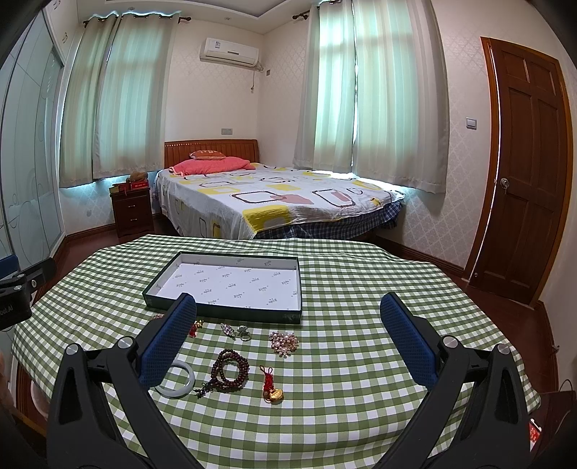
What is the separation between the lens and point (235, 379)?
10.26 inches

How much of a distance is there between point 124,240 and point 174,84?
1949 mm

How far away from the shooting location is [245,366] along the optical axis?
28.7cm

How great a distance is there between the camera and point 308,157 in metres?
2.285

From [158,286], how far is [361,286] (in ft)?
1.606

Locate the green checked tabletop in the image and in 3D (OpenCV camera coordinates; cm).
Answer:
(360,415), at (9.8, 24.6, 21.3)

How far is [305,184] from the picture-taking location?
1555mm

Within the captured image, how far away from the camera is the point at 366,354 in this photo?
320mm

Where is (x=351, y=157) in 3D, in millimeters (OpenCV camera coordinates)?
(607, -722, 1990)

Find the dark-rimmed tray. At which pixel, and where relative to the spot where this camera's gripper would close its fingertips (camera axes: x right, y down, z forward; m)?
(223, 310), offset (-0.121, 0.107, 0.254)

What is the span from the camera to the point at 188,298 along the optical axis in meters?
0.099

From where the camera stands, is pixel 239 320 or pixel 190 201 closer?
pixel 239 320

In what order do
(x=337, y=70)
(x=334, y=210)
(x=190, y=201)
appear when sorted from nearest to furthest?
(x=334, y=210) → (x=190, y=201) → (x=337, y=70)

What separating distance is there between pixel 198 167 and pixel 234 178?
64.5 centimetres

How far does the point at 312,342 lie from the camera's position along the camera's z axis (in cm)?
35.2

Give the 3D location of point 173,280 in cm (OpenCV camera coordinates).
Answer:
(-28.5, 11.8, 49.4)

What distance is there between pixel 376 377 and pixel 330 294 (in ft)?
0.774

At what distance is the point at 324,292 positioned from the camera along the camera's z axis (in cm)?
49.2

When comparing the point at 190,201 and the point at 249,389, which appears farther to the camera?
the point at 190,201
